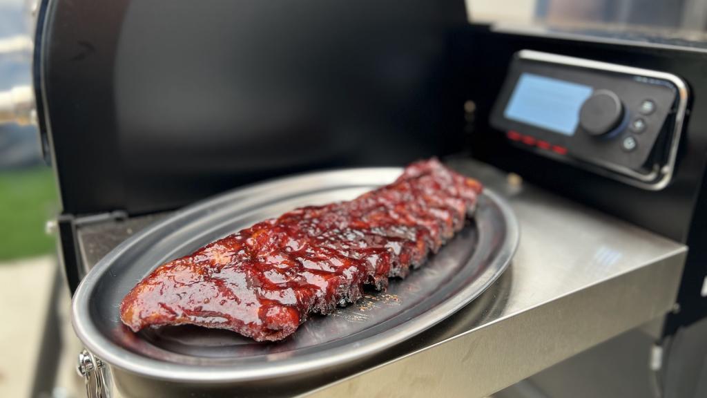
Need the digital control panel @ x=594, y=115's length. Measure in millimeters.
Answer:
199 millimeters.
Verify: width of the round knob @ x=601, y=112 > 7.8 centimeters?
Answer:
No.
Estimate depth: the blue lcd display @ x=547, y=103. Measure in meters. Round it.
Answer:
0.81 meters.
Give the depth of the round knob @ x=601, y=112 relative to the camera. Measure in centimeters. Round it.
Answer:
74 centimeters.
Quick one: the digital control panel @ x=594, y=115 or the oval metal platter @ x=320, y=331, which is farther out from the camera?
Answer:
The digital control panel.
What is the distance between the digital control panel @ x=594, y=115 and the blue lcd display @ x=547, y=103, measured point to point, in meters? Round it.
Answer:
0.08 meters.
